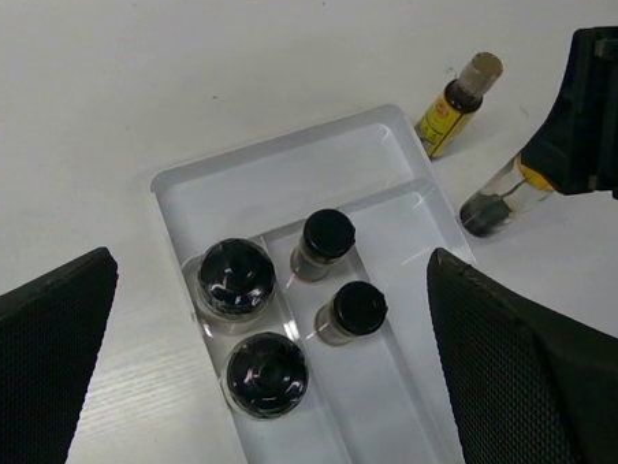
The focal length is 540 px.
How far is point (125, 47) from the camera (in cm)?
58.6
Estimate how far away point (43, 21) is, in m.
0.585
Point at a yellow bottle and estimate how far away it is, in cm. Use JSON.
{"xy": [461, 97], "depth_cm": 48.1}
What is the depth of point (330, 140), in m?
0.576
